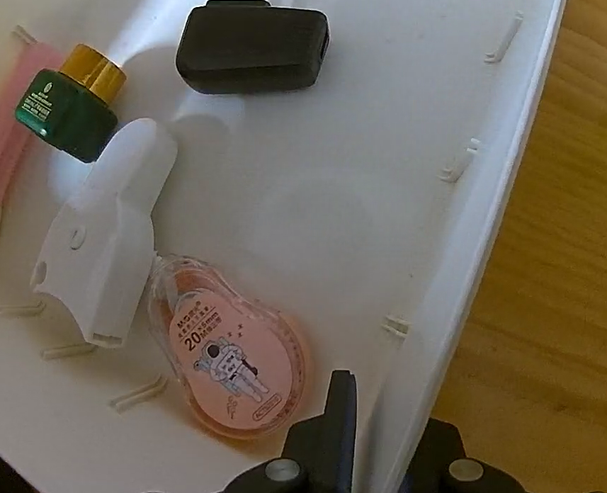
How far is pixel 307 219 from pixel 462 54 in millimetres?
88

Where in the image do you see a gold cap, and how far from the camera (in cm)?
(94,74), 16.3 cm

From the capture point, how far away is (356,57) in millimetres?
157

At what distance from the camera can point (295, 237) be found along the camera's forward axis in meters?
0.149

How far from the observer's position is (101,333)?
13.6 centimetres

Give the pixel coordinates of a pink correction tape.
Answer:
(241, 353)

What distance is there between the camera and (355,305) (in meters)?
0.140

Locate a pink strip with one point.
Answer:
(0, 126)

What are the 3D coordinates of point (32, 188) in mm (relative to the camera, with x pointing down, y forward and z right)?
(-28, 177, -129)

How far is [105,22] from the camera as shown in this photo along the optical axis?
0.182 metres

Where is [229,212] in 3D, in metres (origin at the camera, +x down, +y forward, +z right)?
(-0.012, 0.155, -0.027)

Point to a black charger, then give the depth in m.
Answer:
[255, 44], 0.156 m

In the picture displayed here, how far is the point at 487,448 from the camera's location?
0.146 meters

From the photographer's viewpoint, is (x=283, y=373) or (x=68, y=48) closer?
(x=283, y=373)

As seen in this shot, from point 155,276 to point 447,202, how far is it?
0.345 feet

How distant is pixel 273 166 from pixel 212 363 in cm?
7.1

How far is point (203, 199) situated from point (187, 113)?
0.121 feet

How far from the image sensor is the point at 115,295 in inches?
5.53

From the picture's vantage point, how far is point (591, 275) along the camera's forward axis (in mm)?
148
